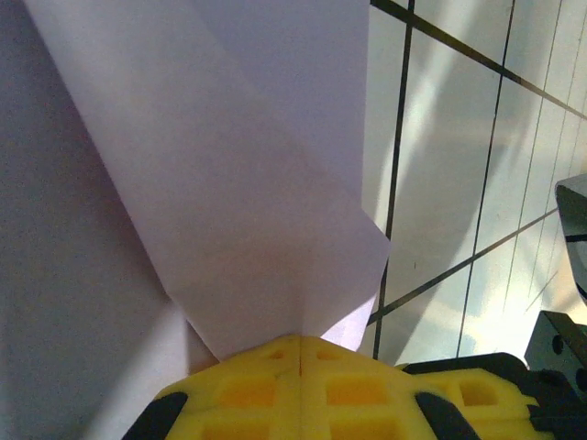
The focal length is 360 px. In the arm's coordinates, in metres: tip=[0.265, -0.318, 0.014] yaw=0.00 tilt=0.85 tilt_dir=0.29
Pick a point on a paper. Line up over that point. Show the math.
Paper: at (260, 243)
Spot straight below the gripper: (282, 346)
Error right in the image ≈ -0.010 m
Error up in the image ≈ 0.032 m
Image right, in the arm's axes = (cos(yaw), sin(yaw)) = (cos(0.00), sin(0.00)) = (1.000, 0.000)
Image up, in the arm's axes = (-sin(yaw), cos(yaw)) = (0.000, 1.000)
Move = error right · image right + error up · image up = -0.010 · (1.000, 0.000) + 0.032 · (0.000, 1.000) = (-0.010, 0.032) m
New position = tip + move = (0.265, -0.318) + (-0.010, 0.032) = (0.255, -0.286) m
Length of the move = √((-0.010)² + 0.032²) = 0.034 m
Lined up already (within 0.02 m)? 0.034 ≥ 0.02, so no
